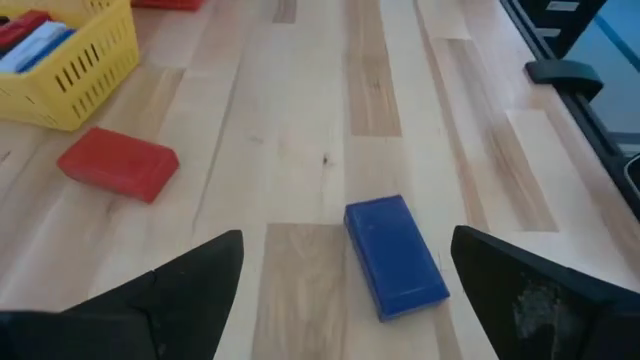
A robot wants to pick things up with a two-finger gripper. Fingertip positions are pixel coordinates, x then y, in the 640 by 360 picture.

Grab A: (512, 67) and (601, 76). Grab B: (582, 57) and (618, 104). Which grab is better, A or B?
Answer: A

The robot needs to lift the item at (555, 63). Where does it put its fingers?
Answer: [[552, 55], [582, 102]]

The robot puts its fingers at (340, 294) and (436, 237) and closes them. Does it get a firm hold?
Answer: Yes

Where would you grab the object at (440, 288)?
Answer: [[339, 270], [436, 245]]

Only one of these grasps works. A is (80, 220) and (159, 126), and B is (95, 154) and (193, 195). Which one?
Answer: A

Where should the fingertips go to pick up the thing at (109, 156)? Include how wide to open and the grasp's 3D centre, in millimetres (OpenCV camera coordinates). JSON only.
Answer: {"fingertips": [[93, 204], [151, 137]], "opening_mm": 58, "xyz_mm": [-128, -9, 208]}

